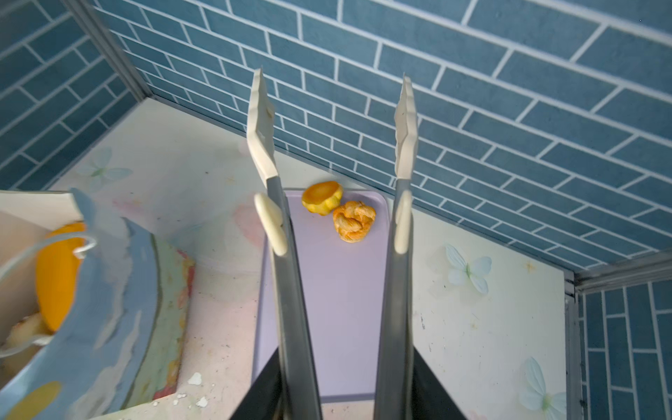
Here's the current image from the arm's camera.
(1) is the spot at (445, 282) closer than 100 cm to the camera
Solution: yes
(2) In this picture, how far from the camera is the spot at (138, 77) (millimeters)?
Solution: Somewhere near 620 mm.
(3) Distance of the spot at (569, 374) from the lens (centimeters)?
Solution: It's about 47.6 cm away.
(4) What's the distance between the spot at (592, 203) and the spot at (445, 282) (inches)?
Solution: The distance is about 10.8 in.
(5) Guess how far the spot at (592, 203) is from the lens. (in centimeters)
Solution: Estimated at 39.8 cm.
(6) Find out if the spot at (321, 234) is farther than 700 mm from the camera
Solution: no
